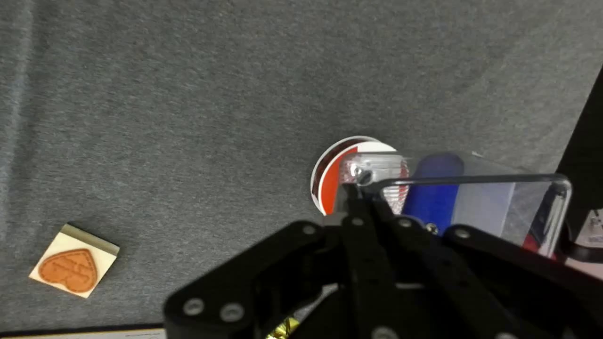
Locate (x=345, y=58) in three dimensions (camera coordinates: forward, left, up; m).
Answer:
(0.329, -0.042, 0.108)

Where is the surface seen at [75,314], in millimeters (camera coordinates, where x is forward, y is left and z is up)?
(343, 224, -142)

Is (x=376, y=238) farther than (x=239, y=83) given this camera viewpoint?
No

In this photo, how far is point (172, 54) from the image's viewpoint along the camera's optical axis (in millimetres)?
289

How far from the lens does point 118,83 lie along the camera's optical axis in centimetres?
28.5

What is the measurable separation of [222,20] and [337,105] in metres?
0.130

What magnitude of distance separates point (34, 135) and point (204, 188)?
14.1 cm

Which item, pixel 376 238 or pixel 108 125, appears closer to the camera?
pixel 376 238

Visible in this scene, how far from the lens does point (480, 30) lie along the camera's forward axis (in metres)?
0.357

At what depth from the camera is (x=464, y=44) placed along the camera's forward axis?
35.7 centimetres

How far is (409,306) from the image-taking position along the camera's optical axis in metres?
0.087

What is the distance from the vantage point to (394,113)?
0.362 m

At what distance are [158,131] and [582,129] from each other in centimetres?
54.0

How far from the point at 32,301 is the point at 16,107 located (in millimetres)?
184

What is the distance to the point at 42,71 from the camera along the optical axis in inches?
10.54

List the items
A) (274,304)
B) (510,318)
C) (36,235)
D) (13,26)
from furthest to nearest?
(36,235), (13,26), (274,304), (510,318)

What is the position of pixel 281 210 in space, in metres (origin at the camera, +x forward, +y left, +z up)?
(0.363, 0.021, -0.041)

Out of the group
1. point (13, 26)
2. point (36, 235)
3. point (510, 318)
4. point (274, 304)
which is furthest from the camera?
point (36, 235)

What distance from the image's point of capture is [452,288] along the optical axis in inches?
3.41

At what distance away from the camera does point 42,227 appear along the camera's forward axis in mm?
307

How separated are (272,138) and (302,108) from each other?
0.041 metres

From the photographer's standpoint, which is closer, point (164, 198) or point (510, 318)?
point (510, 318)

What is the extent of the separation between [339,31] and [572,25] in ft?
0.906
